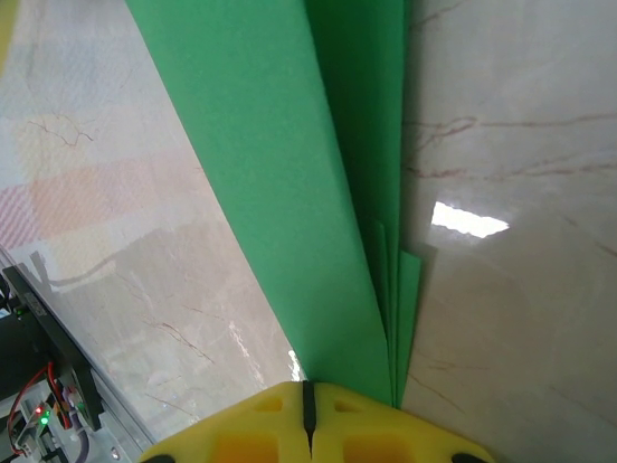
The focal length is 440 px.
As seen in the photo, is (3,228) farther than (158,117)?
Yes

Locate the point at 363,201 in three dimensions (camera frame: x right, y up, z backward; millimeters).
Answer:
(8, 4, -63)

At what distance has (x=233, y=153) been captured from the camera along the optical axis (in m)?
0.072

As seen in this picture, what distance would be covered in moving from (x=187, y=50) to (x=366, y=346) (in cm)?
5.5

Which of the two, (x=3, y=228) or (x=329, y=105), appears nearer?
(x=329, y=105)

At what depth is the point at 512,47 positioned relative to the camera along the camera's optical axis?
0.045 meters

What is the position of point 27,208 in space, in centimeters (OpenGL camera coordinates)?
(-17.2, 1.4, -26.6)

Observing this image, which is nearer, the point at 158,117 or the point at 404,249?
the point at 404,249

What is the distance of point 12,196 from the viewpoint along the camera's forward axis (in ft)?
0.946

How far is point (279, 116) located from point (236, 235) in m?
0.028

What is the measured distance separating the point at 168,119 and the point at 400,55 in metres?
0.066

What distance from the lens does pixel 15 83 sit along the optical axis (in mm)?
189

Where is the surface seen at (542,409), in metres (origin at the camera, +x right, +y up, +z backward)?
(0.030, -0.023, -0.056)

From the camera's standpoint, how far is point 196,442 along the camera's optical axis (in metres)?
0.065

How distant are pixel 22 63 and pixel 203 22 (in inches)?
5.85

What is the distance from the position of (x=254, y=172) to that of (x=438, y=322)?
1.43 inches

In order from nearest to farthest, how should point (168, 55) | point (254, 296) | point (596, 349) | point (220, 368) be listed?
point (596, 349) < point (168, 55) < point (254, 296) < point (220, 368)

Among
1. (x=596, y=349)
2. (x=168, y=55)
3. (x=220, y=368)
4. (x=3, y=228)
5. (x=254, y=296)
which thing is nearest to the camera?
(x=596, y=349)

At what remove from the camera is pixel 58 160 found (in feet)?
0.590

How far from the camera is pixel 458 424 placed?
6.7 centimetres

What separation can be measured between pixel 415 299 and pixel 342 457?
2.5cm

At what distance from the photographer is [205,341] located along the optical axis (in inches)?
5.14

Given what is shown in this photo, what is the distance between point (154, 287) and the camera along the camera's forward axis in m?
0.147
